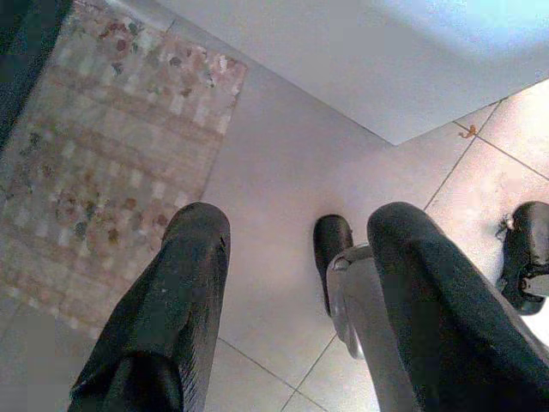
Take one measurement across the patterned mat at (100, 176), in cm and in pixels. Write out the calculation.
True size ≈ 58.9 cm
Opposite edges: (39, 307), (168, 32)
Apparent size = √((168 − 39)² + (307 − 32)²) = 304 px
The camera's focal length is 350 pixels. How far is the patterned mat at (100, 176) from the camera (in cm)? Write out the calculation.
Distance from the camera = focal length × true size / apparent size = 350 × 58.9 / 304 = 67.8 cm
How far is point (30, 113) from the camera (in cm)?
66.2
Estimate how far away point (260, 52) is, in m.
0.540
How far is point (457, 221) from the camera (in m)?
0.599
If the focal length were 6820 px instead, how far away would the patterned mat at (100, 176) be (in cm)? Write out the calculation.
Distance from the camera = focal length × true size / apparent size = 6820 × 58.9 / 304 = 1321.4 cm
